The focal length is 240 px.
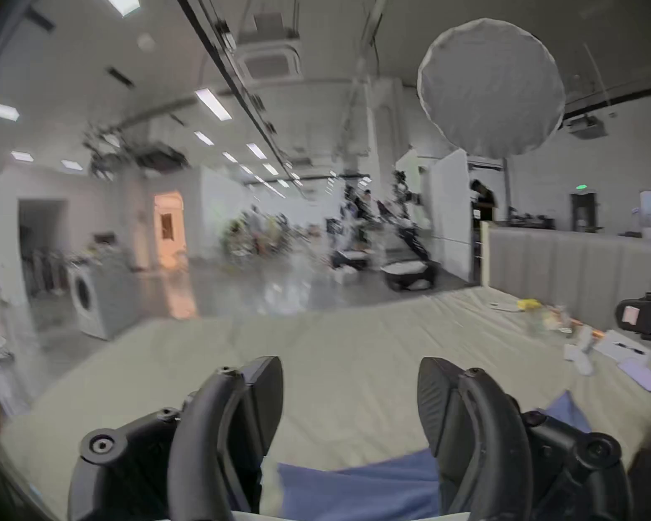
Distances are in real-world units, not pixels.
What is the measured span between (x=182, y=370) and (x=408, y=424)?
2.218 feet

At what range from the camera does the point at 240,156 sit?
6964mm

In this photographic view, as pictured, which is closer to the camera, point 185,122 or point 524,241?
point 524,241

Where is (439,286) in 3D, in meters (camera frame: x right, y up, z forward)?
(1.436, -0.341, 2.779)

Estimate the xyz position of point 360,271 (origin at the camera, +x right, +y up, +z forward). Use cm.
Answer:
(62.7, -20.8, 422.7)

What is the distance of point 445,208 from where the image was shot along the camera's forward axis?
320.8 cm

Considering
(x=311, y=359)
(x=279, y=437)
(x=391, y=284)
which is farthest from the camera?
(x=391, y=284)

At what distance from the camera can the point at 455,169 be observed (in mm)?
2705

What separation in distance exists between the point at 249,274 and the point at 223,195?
11.837ft

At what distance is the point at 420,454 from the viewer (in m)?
0.313

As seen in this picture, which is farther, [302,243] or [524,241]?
[302,243]

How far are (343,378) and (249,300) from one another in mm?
2801

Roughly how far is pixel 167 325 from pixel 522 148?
2.139 metres

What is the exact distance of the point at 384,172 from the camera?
578.1 centimetres

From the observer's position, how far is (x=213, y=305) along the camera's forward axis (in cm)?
298.5

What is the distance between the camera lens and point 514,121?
2.801 ft

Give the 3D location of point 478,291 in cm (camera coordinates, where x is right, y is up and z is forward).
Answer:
(82.5, -17.5, 110.3)

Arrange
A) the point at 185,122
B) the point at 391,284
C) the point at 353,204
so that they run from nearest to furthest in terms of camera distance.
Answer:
the point at 391,284, the point at 353,204, the point at 185,122

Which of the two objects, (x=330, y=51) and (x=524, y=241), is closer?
(x=524, y=241)

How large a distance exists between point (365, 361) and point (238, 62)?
12.294 ft

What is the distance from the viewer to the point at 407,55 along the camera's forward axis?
13.229 ft

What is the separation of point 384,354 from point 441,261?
3323mm

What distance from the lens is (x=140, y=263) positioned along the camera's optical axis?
5825mm
